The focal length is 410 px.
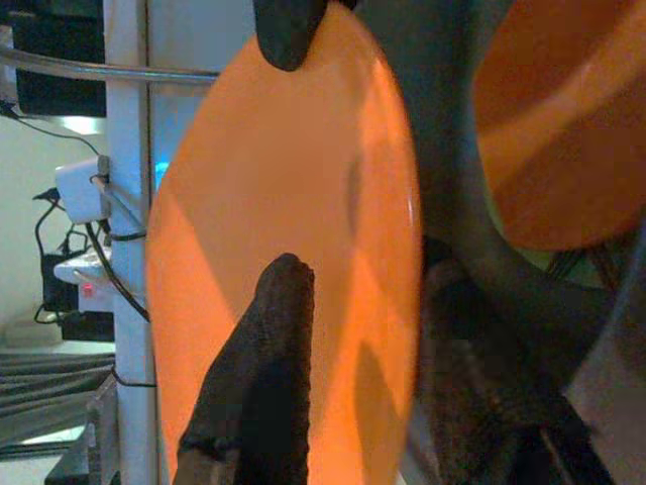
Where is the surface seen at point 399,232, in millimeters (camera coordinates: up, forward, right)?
(3, 88, 16)

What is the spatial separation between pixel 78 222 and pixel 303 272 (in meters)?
0.451

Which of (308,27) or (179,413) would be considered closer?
(308,27)

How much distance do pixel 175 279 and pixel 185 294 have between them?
0.060 feet

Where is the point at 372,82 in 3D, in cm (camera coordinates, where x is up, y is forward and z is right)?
(4.1, 10.1, 1.2)

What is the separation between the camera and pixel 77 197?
0.436 m

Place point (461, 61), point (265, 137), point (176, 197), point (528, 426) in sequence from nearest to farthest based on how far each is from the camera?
point (528, 426) < point (265, 137) < point (176, 197) < point (461, 61)

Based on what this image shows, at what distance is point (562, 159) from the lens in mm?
305

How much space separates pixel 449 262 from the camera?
8.3 cm

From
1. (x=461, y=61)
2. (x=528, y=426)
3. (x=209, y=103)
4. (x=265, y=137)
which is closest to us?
(x=528, y=426)

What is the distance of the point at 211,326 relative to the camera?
0.707 ft

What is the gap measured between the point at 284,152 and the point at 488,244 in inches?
11.73

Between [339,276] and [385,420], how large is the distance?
0.154 feet

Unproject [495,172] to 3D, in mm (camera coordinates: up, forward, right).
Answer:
(63, 347, 145)

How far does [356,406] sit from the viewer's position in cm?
11.1

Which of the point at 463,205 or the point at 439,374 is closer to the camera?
the point at 439,374

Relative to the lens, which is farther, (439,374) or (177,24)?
(177,24)

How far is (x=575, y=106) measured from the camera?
0.298 metres

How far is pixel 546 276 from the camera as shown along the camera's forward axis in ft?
1.102

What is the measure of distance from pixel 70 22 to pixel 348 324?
1.697ft

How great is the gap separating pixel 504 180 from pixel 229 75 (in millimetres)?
249

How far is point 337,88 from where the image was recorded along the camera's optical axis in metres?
0.121

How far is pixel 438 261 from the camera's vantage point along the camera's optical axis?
8.4 centimetres
